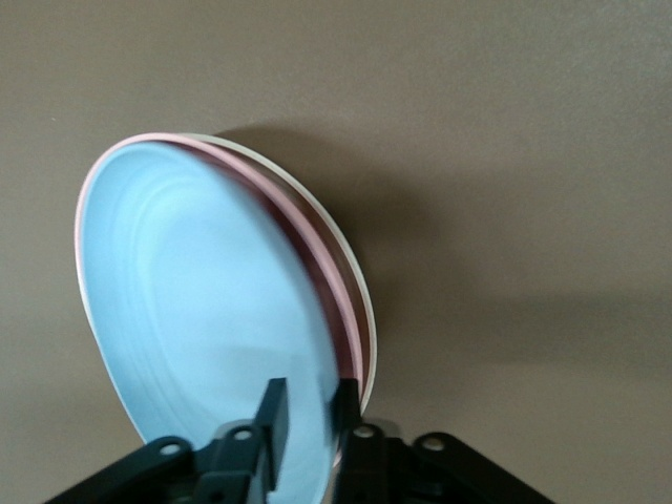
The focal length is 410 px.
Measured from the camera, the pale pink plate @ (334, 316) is 6.3 inches away.
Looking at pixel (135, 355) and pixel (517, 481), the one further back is pixel (135, 355).
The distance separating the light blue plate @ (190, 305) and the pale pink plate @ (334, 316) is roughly 3.5 inches.
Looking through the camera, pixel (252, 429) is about 4.7 inches away.
